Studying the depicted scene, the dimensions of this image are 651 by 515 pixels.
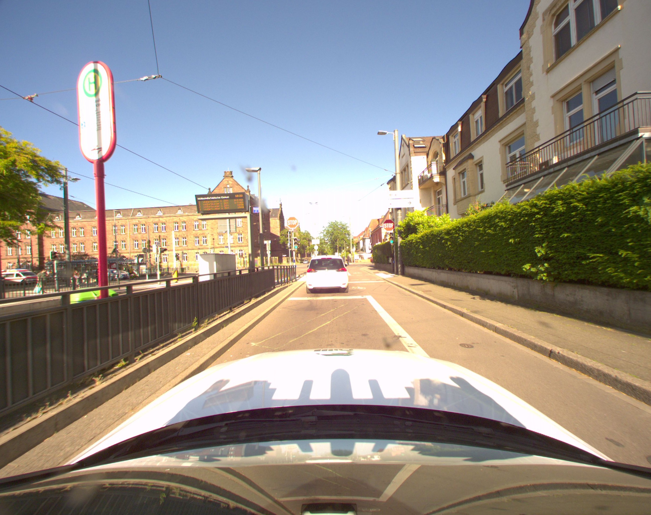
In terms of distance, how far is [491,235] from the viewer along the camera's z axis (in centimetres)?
704

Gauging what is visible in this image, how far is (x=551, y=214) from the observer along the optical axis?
506 cm

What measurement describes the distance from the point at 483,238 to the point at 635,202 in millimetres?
3842

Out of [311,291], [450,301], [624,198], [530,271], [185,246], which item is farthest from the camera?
[185,246]

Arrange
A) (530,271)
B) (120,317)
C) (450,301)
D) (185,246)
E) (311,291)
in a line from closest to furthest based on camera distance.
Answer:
(120,317), (530,271), (450,301), (311,291), (185,246)

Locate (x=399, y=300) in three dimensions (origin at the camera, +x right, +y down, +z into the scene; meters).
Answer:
(2.39, 1.50, 8.44)

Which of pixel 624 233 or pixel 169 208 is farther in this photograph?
pixel 169 208

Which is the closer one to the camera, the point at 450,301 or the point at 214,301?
the point at 214,301

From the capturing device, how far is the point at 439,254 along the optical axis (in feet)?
34.1

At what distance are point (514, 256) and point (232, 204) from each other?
820 cm

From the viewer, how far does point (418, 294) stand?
9288mm

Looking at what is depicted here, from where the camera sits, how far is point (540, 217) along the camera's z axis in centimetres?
533

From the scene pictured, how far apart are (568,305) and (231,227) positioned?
28.7 m

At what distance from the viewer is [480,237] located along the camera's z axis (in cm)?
756

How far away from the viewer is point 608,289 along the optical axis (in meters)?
4.23

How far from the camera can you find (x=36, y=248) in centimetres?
5880

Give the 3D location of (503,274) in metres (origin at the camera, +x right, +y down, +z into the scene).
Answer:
(5.03, 0.54, 7.06)

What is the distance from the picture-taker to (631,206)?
3642mm

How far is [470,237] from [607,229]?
4.09m

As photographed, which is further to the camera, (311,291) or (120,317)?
(311,291)

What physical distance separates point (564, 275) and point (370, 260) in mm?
48185

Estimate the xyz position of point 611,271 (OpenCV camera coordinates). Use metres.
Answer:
(4.64, 0.25, 4.02)

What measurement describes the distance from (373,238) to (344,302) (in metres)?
56.7
